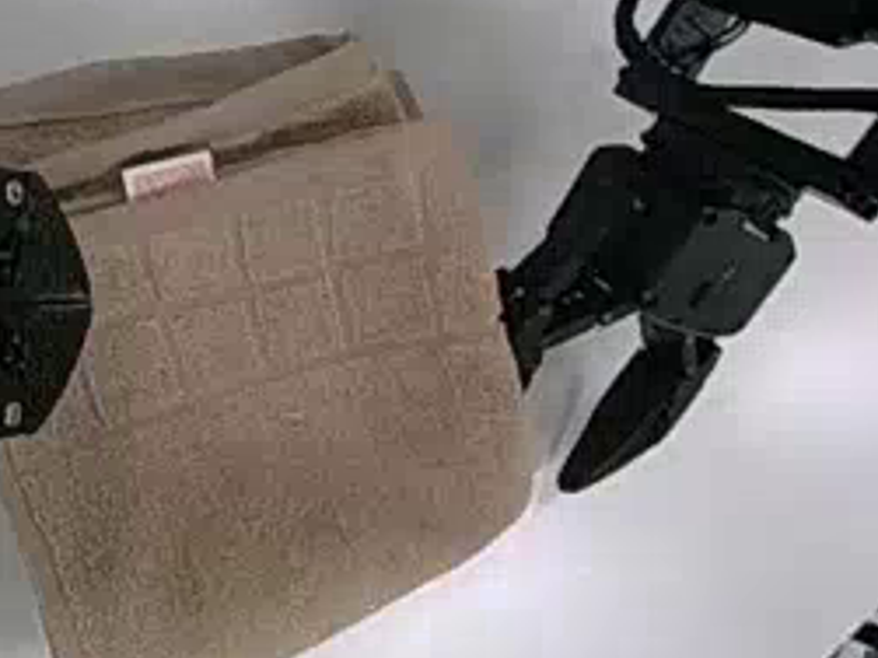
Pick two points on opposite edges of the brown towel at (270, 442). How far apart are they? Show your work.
Physical size ≈ 18.4 cm
Edges: (153, 130), (341, 628)
Size in the image = √((341 − 153)² + (628 − 130)²) = 532 px
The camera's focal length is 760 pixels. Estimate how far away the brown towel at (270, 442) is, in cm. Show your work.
Depth = focal length × physical size ÷ size in the image = 760 × 18.4 ÷ 532 = 26.3 cm
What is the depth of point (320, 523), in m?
0.27
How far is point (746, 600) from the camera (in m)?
0.48
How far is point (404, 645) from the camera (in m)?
0.34
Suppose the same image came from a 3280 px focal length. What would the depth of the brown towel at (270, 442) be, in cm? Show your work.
Depth = focal length × physical size ÷ size in the image = 3280 × 18.4 ÷ 532 = 113.4 cm
